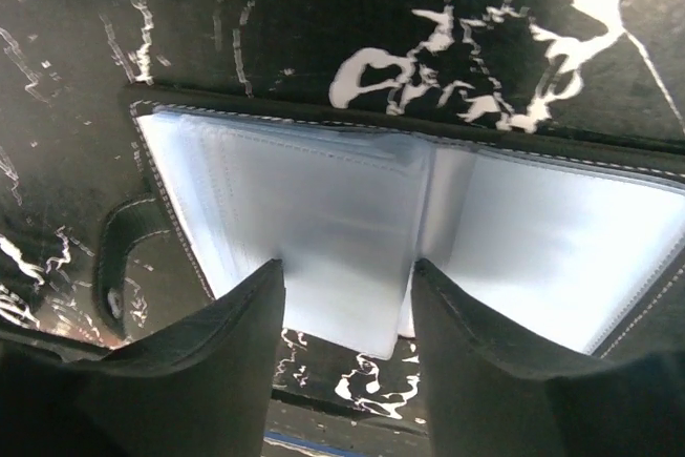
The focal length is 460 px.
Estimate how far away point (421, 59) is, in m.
0.10
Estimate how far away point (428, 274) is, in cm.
12.6
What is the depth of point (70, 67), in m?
0.12
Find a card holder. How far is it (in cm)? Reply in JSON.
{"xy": [553, 235], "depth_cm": 11.9}
